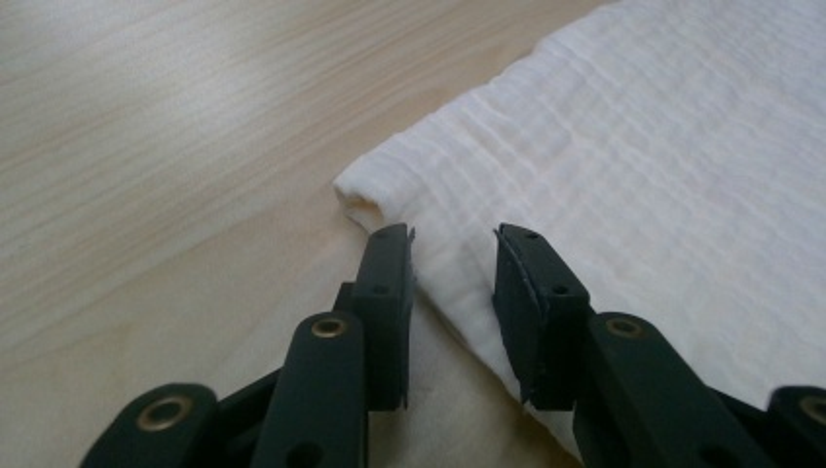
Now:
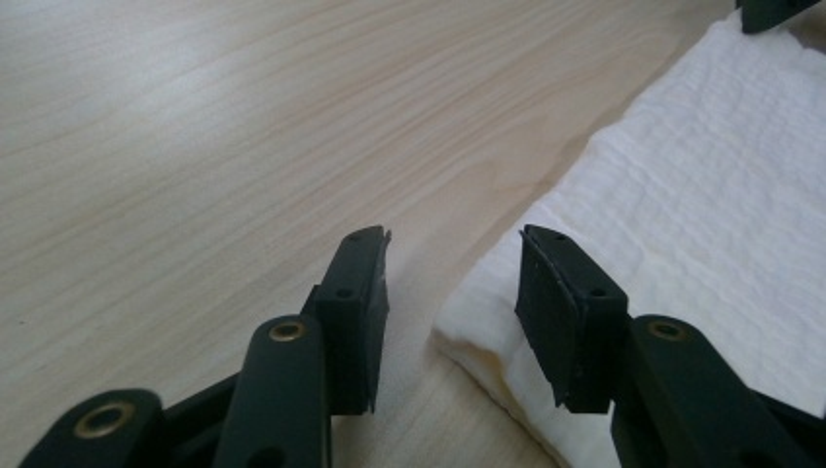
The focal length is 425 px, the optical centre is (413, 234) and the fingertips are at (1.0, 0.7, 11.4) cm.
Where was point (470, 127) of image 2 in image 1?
[418, 59]
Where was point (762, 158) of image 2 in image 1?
[736, 61]
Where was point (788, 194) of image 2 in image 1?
[763, 93]
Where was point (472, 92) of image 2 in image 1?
[424, 26]
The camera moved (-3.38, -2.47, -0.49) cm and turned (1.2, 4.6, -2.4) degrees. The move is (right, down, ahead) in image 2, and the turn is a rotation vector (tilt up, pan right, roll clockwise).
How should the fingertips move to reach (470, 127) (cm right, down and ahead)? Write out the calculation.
In image 1: (418, 59)
Lens distortion: small
Without the rotation = (418, 59) rotated by (-1.2, -4.6, 2.4) degrees = (391, 69)
Shift in x = 391 - 470 = -79 px
Pixels from centre = 391 - 413 = -22 px
Depth = (focal length * move right - pixels from centre * move ahead) / shift = (425 * (-3.38) - (-22) * (-0.49)) / (-79) = (-1436.5 - 10.78) / (-79) = -1447.28 / (-79) = 18.3 cm
Right of the camera = (x - centre x) * depth / focal length = (470 - 413) * 18.3 / 425 = 2.5 cm
Down from the camera = (y - centre y) * depth / focal length = (127 - 234) * 18.3 / 425 = -4.6 cm
From the fingertips = (right, down, depth) - fingertips = (2.5, -4.6, 18.3) - (1.0, 0.7, 11.4) = (1.5, -5.3, 6.9) cm
Between the fingers? no
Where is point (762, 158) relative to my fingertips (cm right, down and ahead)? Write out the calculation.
In image 1: (736, 61)
Lens distortion: small
Without the rotation = (736, 61) rotated by (-1.2, -4.6, 2.4) degrees = (689, 93)
Shift in x = 689 - 762 = -73 px
Pixels from centre = 689 - 413 = 276 px
Depth = (focal length * move right - pixels from centre * move ahead) / shift = (425 * (-3.38) - 276 * (-0.49)) / (-73) = (-1436.5 - (-135.24)) / (-73) = -1301.26 / (-73) = 17.8 cm
Right of the camera ~ 14.8 cm
Down from the camera ~ -3.2 cm
From the fingertips = (right, down, depth) - fingertips = (14.8, -3.2, 17.8) - (1.0, 0.7, 11.4) = (13.8, -3.9, 6.4) cm
Between the fingers? no
